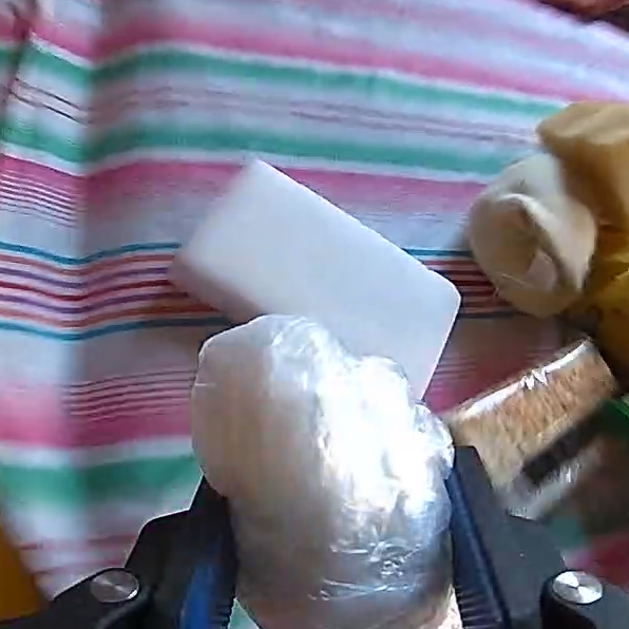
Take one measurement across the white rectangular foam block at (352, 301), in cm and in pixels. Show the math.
Physical size ~ 9.5 cm
Endpoints: (205, 215), (440, 353)
Apparent size = sqrt((440 - 205)**2 + (353 - 215)**2) = 273 px
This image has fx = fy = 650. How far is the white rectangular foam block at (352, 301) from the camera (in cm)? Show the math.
Distance from the camera = focal length * physical size / apparent size = 650 * 9.5 / 273 = 22.6 cm
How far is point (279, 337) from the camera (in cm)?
10.4
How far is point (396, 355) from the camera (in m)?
0.221
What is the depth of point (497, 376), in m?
0.257
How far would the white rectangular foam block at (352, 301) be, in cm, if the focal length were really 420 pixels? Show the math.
Distance from the camera = focal length * physical size / apparent size = 420 * 9.5 / 273 = 14.6 cm
